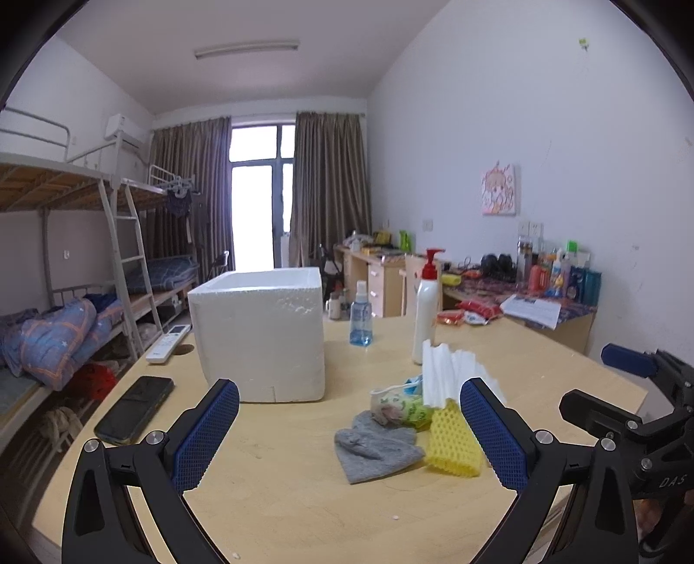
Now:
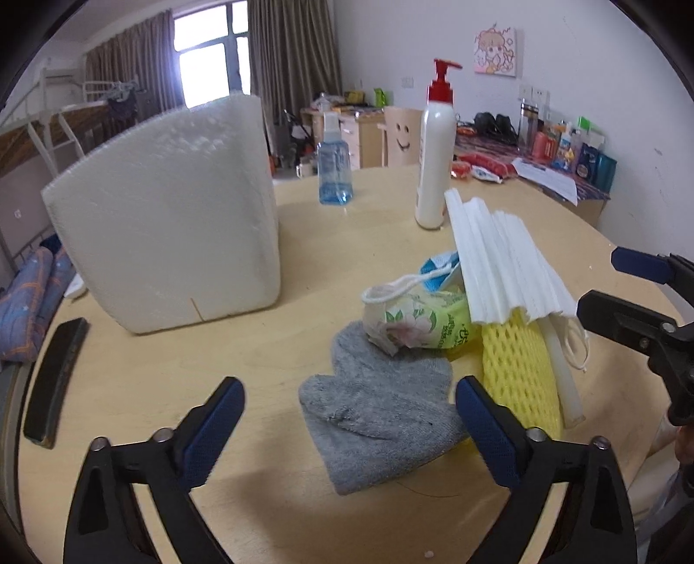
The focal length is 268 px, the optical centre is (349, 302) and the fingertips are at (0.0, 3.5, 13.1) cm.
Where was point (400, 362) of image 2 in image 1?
[389, 429]
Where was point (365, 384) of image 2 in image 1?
[368, 434]
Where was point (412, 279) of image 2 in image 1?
[396, 386]
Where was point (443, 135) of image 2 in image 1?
[429, 302]
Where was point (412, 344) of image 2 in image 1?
[393, 416]
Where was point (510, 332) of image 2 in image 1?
[448, 413]
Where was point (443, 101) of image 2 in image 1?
[431, 279]
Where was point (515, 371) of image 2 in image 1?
[448, 432]
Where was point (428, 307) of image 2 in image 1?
[402, 399]
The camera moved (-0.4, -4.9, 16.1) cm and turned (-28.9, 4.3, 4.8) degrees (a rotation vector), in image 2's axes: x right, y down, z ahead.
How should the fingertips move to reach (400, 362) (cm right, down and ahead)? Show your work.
In image 1: (389, 429)
Lens distortion: too large to triangulate
Depth by eye ≈ 16.2 cm
Right of the camera ≈ 3.2 cm
Down from the camera ≈ 3.8 cm
From the fingertips = (right, down, depth) - fingertips = (3.2, 3.8, 16.2) - (0.0, 3.5, 13.1) = (3.2, 0.3, 3.1) cm
Between the fingers? no
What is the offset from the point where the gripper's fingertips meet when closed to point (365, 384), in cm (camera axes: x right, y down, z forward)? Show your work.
In image 1: (368, 434)
Lens distortion: too large to triangulate
Depth by eye ≈ 13.9 cm
Right of the camera ≈ 0.8 cm
Down from the camera ≈ 4.4 cm
From the fingertips = (right, down, depth) - fingertips = (0.8, 4.4, 13.9) - (0.0, 3.5, 13.1) = (0.8, 0.9, 0.8) cm
Between the fingers? maybe
